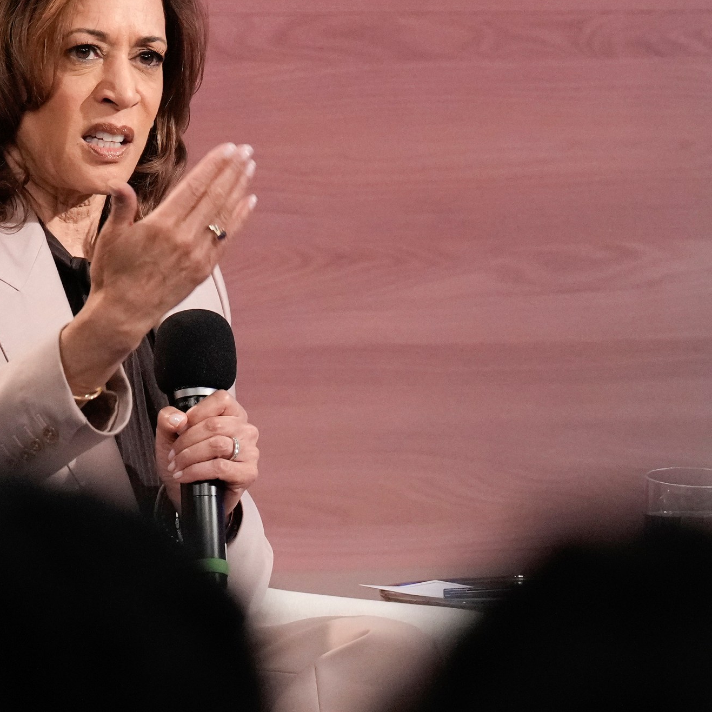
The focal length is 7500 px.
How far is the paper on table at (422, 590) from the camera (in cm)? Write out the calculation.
Edge pixels: (360, 585), (470, 585)
Actual size ≈ 10.5 cm
Size in pixels = 470 - 360 = 110 px
Depth = focal length × actual size / size in pixels = 7500 × 10.5 / 110 = 715.9 cm
